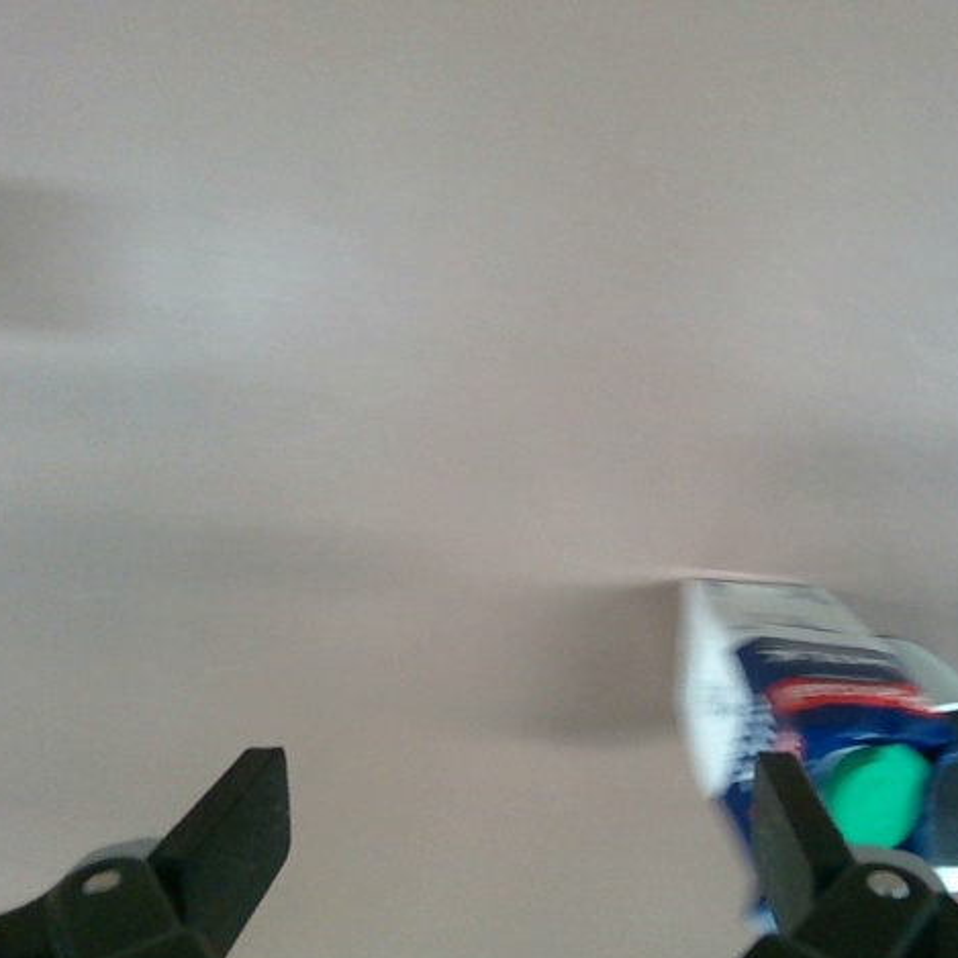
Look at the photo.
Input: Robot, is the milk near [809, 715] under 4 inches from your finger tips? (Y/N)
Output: N
